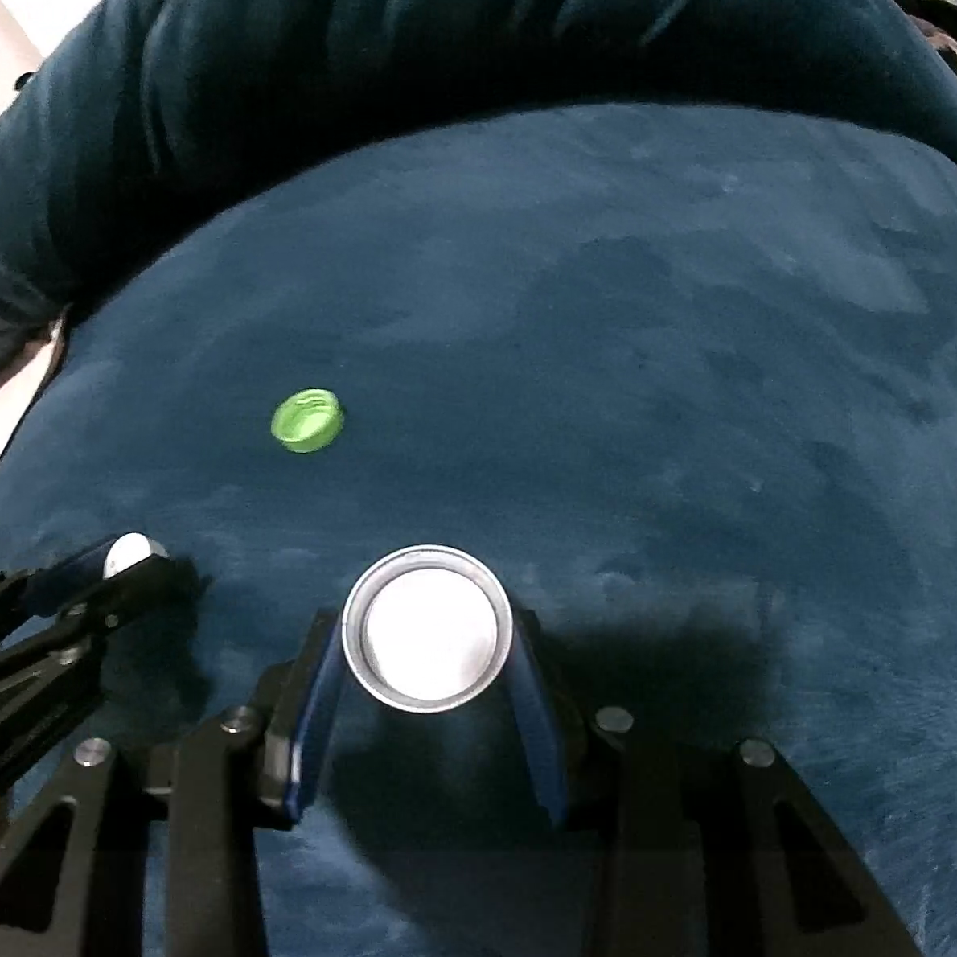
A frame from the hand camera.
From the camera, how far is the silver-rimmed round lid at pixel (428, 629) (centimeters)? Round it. Roughly 12 cm
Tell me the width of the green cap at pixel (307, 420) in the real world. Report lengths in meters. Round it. Roughly 0.03 m
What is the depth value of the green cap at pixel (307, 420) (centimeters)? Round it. Roughly 21 cm
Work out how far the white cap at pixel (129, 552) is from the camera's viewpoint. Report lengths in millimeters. Roughly 182 mm
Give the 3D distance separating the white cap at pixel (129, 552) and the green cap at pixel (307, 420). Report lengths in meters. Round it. Roughly 0.10 m
